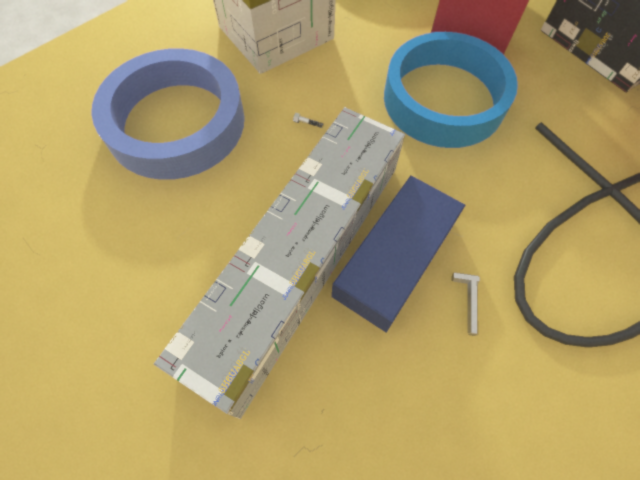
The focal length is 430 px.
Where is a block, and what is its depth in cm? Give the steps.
Location: (396, 253)
Edges: (356, 313), (434, 188)
Size in the image = √((434 − 356)² + (313 − 188)²) = 147 px
Physical size ≈ 9.1 cm
Depth = focal length × physical size / size in the image = 430 × 9.1 / 147 = 26.6 cm
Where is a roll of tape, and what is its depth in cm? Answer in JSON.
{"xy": [460, 57], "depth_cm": 33.8}
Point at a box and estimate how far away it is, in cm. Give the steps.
Location: (282, 265)
Edges: (196, 392), (376, 121)
Size in the image = √((376 − 196)² + (392 − 121)²) = 325 px
Physical size ≈ 18.5 cm
Depth = focal length × physical size / size in the image = 430 × 18.5 / 325 = 24.5 cm
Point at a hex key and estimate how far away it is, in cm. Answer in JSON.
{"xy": [471, 300], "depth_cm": 25.5}
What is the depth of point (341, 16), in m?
0.373
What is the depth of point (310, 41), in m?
0.347
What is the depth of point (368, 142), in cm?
26.2
